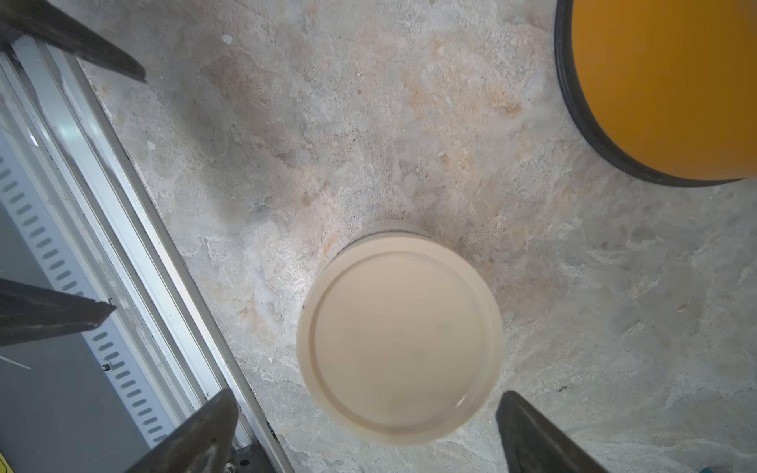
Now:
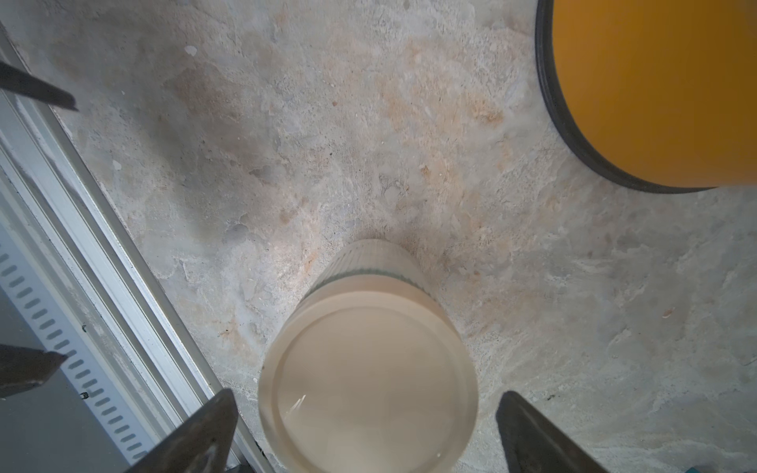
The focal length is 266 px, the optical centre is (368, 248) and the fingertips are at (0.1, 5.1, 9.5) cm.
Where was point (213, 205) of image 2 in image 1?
[239, 186]
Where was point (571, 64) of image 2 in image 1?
[589, 58]
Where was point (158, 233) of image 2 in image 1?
[186, 212]
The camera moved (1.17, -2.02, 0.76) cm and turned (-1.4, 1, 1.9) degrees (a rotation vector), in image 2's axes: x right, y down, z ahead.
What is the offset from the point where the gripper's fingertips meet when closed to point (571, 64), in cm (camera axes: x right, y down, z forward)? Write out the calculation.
Same point in image 1: (589, 58)
Lens distortion: small
With the camera's turn undone = (589, 58) rotated by (1.4, -1, -1.9) degrees = (579, 44)
Disparity in y = 44 - 64 = -20 px
Pixels from centre = 44 - 248 = -204 px
Depth = (focal length * move down - pixels from centre * move ahead) / disparity = (266 * (-2.02) - (-204) * 0.76) / (-20) = (-537.32 - (-155.04)) / (-20) = -382.28 / (-20) = 19.1 cm
Right of the camera: about 14.7 cm
Down from the camera: about -12.4 cm
Offset = (right, down, depth) - fingertips = (14.7, -12.4, 19.1) - (0.1, 5.1, 9.5) = (14.6, -17.5, 9.6) cm
If I closed now, would that point be between the fingertips? no
